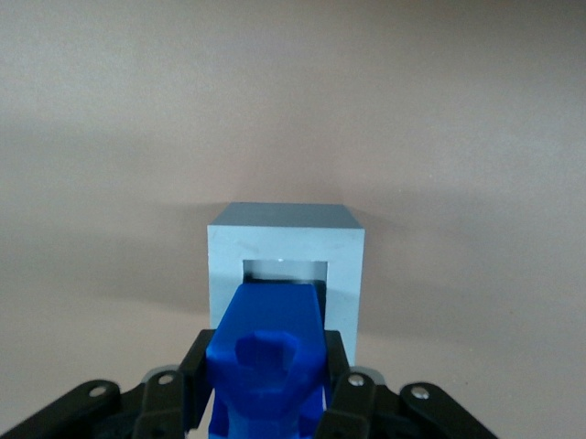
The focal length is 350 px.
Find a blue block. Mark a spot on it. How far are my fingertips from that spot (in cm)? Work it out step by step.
Where the fingertips would meet: at (275, 341), depth ≈ 15.5 cm
Blue block: at (265, 354), depth ≈ 14.5 cm
Forward = object depth − fingertip depth = 14.5 − 15.5 = -1.0 cm
Right of the fingertips ≈ -0.3 cm
Down from the fingertips ≈ 0.2 cm
Distance = √(forward² + right² + down²) = √((-1.0)² + (-0.3)² + 0.2²) = 1.1 cm
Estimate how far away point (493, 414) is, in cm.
32.9
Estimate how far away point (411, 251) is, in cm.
29.1
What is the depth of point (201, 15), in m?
0.25
